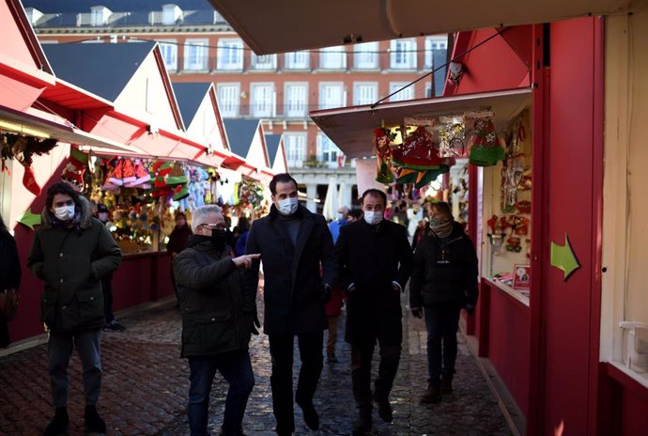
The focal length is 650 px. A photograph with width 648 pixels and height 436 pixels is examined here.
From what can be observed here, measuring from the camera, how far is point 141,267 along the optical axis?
1268 cm

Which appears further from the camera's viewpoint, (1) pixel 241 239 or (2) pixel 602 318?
(1) pixel 241 239

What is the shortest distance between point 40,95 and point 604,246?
27.5 ft

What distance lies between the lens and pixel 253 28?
3.28 m

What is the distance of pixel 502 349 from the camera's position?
6883 millimetres

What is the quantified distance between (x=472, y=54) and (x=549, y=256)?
4973 millimetres

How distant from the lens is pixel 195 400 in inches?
165

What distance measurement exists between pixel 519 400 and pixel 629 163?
3197 millimetres

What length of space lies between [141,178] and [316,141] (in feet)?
127

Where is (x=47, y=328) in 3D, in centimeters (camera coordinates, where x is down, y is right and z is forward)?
(83, -208, 490)

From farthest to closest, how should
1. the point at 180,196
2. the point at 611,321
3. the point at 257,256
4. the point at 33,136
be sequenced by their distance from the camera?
the point at 180,196 > the point at 33,136 > the point at 257,256 > the point at 611,321

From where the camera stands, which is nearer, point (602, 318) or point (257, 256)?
point (602, 318)

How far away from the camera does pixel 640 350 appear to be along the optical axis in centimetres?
303

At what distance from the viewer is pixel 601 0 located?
3.00 meters

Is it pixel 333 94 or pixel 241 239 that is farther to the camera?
pixel 333 94

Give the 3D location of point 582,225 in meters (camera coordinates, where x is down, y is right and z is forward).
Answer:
(0.05, 1.47, 3.72)

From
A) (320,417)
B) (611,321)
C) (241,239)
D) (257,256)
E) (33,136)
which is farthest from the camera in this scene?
(241,239)

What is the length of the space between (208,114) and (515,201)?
486 inches

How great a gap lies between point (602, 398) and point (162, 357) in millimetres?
5828

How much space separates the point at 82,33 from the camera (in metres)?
42.7

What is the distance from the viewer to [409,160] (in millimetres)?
6652

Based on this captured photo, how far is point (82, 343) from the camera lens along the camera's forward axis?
485cm

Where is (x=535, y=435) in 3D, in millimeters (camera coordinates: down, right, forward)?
(1555, 1515, 4668)
